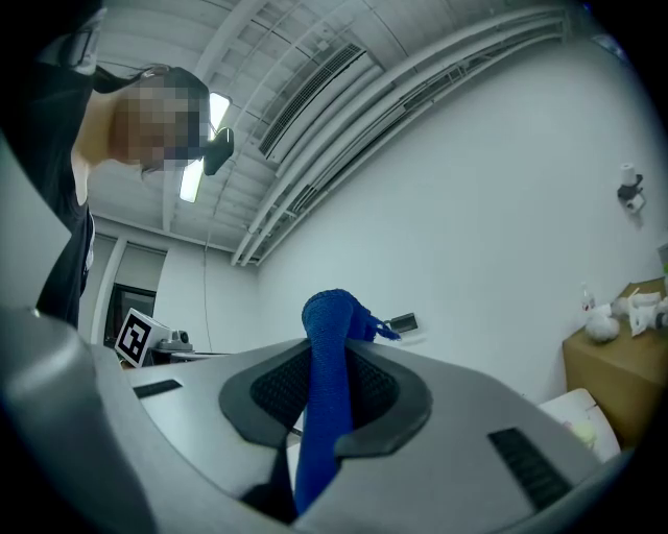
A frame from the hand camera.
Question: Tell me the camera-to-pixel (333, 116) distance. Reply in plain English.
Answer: Estimated at 1.06 metres.

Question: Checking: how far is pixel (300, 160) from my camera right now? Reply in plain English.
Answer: That's 1.31 metres.

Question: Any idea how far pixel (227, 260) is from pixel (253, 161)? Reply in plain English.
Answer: Estimated: 1.78 metres.

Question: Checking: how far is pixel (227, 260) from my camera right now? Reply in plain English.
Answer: Approximately 2.51 metres.

